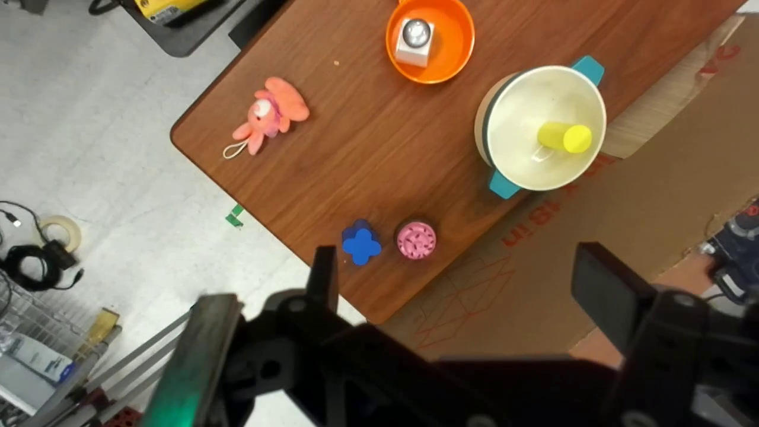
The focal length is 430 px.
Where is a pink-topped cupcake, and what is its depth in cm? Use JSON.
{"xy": [415, 238], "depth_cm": 47.7}
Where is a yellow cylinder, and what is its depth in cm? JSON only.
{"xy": [565, 137], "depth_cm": 44.0}
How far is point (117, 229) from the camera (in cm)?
121.6
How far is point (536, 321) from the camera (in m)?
0.433
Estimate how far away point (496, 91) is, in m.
0.461
